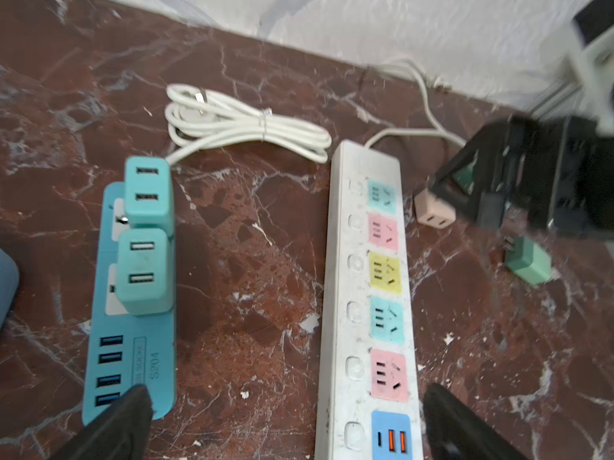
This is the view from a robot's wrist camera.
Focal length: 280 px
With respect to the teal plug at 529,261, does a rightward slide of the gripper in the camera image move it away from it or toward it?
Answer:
toward it
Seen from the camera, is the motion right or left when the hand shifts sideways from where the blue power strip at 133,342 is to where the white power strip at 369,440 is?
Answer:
right
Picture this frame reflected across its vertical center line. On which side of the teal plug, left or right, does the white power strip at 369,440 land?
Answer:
right
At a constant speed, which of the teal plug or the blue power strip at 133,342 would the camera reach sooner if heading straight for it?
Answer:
the blue power strip
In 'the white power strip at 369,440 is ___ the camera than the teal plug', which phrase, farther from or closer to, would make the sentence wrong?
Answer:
farther from
